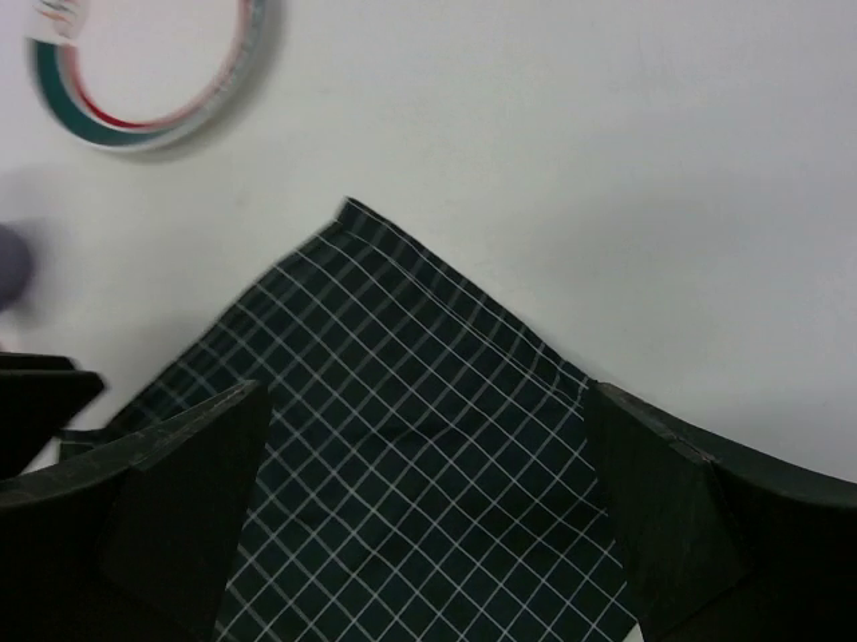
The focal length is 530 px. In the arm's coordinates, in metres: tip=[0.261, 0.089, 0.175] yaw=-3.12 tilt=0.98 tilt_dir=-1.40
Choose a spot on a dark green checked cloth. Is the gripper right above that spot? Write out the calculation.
Dark green checked cloth: pixel (426, 507)
Where the gripper would land: (488, 383)
Gap right in the image ~ -0.036 m
Gap up in the image ~ -0.072 m
Image right, in the arm's axes = (cos(yaw), sin(yaw)) = (cos(-3.12), sin(-3.12)) = (-1.000, -0.022)
Image up, in the arm's axes = (-sin(yaw), cos(yaw)) = (0.022, -1.000)
Move = gap right * image right + gap up * image up = -0.036 * (-1.000, -0.022) + (-0.072) * (0.022, -1.000) = (0.034, 0.073) m
Target = tip + move = (0.261, 0.089) + (0.034, 0.073) = (0.295, 0.162) m
Length of the move = sqrt(0.034**2 + 0.073**2) = 0.081 m
Lined up (within 0.02 m)? 0.081 >= 0.02, so no
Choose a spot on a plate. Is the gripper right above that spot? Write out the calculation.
Plate: pixel (129, 72)
Where the gripper would land: (488, 383)
Gap right in the image ~ -0.274 m
Gap up in the image ~ 0.239 m
Image right, in the arm's axes = (cos(yaw), sin(yaw)) = (cos(-3.12), sin(-3.12)) = (-1.000, -0.022)
Image up, in the arm's axes = (-sin(yaw), cos(yaw)) = (0.022, -1.000)
Move = gap right * image right + gap up * image up = -0.274 * (-1.000, -0.022) + 0.239 * (0.022, -1.000) = (0.279, -0.233) m
Target = tip + move = (0.261, 0.089) + (0.279, -0.233) = (0.540, -0.144) m
Length of the move = sqrt(0.279**2 + (-0.233)**2) = 0.363 m
Lined up (within 0.02 m)? 0.363 >= 0.02, so no
